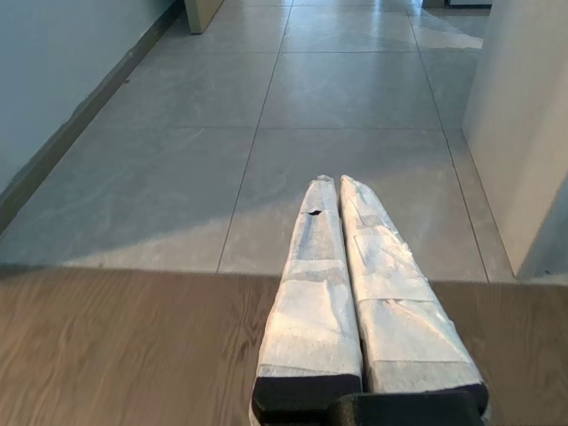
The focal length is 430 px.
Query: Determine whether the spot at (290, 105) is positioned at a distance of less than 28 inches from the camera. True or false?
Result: False.
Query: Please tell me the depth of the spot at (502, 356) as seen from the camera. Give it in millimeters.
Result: The spot at (502, 356) sits about 815 millimeters away.
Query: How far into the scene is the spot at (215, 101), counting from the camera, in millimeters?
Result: About 1612 millimeters.
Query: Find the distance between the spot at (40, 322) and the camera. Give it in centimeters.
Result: Depth: 93.8 centimeters.
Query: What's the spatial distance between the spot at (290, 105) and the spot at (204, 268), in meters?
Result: Straight line: 0.789 meters.
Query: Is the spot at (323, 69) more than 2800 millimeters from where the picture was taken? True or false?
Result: False.
